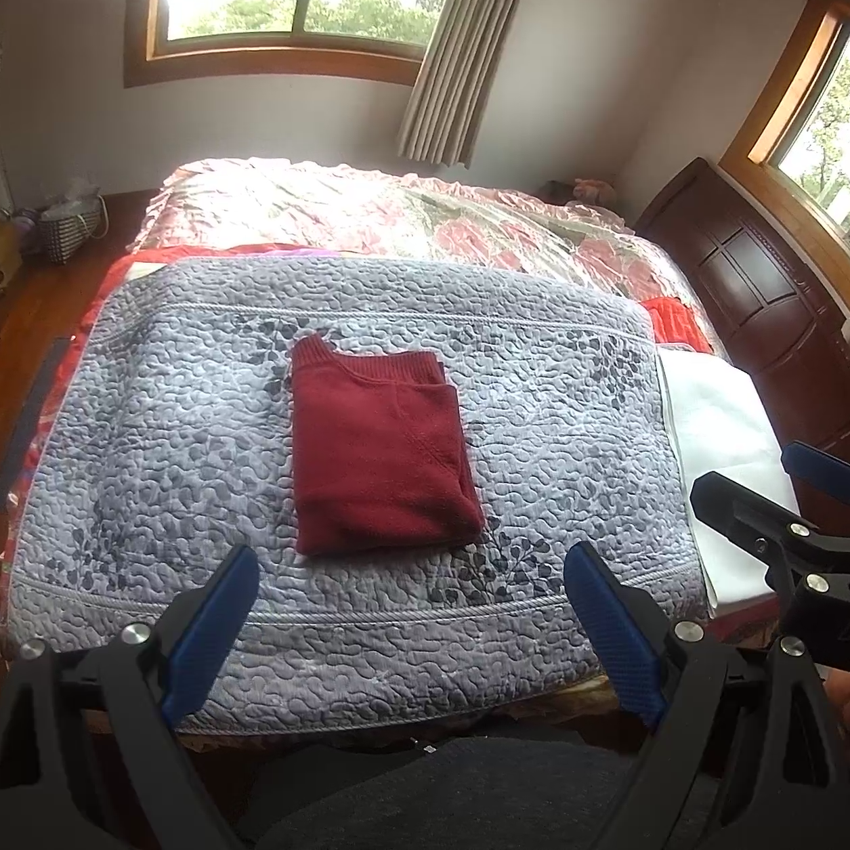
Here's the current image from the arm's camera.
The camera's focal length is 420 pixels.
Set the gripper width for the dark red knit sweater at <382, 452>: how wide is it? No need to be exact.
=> 0.22 meters.
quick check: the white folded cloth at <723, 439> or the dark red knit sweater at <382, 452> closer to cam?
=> The dark red knit sweater.
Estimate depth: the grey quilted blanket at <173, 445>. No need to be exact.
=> 0.48 meters.
